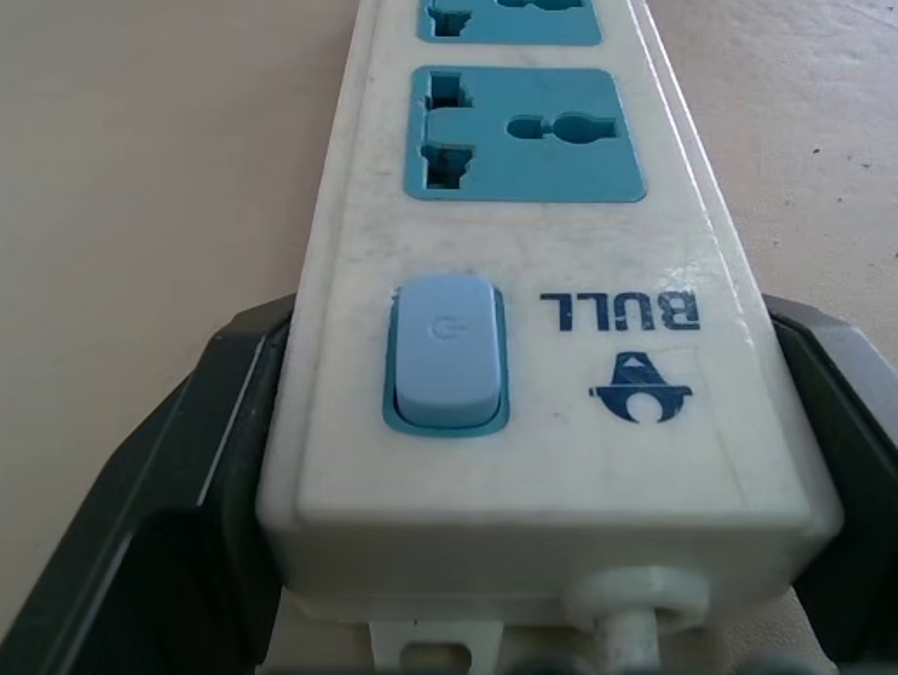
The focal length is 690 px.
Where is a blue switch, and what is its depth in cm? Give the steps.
Position in the image: (449, 354)
Opposite edges: (387, 354), (507, 354)
Size in the image = 507 - 387 = 120 px
Physical size ≈ 1.2 cm
Depth = focal length × physical size / size in the image = 690 × 1.2 / 120 = 6.9 cm
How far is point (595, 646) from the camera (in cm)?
7.1
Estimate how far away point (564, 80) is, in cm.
11.0
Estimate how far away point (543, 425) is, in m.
0.067
